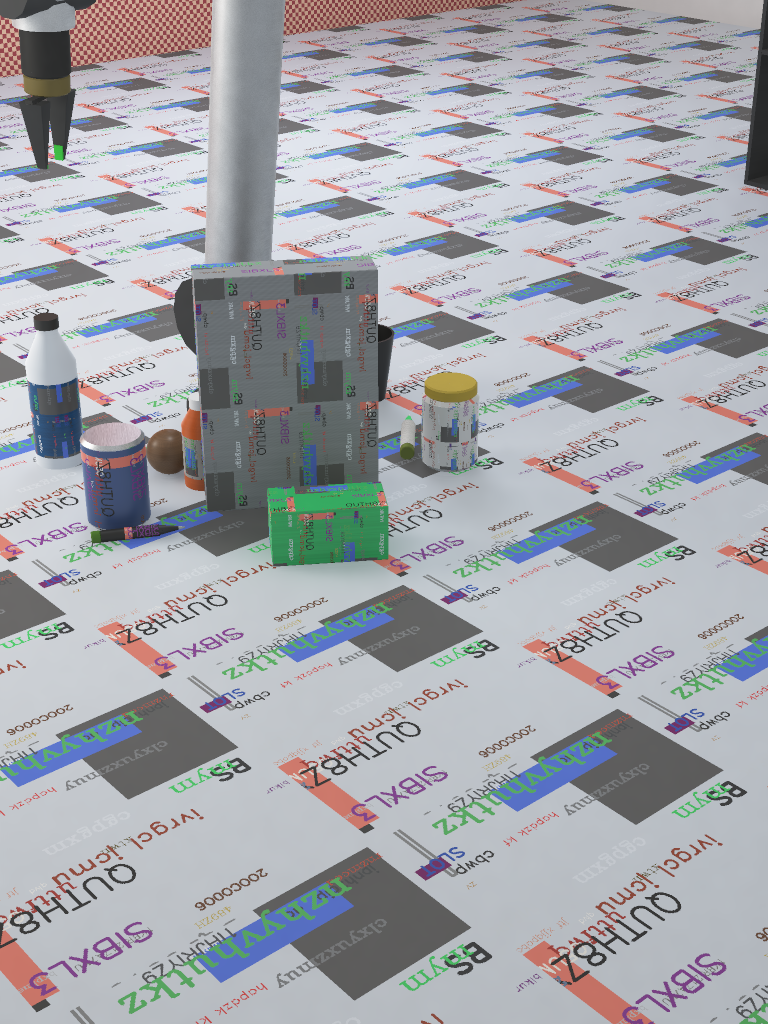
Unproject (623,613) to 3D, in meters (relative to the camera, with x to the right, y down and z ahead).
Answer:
(0.253, 0.107, 1.615)

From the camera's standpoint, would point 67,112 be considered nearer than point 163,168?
Yes

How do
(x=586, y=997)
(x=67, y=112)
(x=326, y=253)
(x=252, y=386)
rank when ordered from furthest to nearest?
(x=326, y=253), (x=67, y=112), (x=252, y=386), (x=586, y=997)

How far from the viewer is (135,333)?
2.359m

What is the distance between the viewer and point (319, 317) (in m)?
1.736

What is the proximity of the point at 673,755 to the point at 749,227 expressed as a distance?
169.5 centimetres

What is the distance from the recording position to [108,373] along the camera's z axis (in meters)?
2.214

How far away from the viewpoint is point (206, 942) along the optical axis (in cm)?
117.9

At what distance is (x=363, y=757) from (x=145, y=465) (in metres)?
0.535

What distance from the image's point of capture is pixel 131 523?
177.5 cm

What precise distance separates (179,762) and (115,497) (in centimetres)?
45.9

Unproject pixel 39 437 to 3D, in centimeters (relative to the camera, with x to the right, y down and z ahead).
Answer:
(-43.1, -9.3, 191.5)

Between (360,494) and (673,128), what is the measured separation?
84.67 inches

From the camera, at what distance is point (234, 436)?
1.784 meters

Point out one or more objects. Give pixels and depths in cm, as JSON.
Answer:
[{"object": "box", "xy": [327, 523], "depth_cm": 168.9}]

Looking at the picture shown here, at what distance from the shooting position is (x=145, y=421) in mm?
2061

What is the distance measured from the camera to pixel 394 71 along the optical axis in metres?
4.138

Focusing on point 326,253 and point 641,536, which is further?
point 326,253
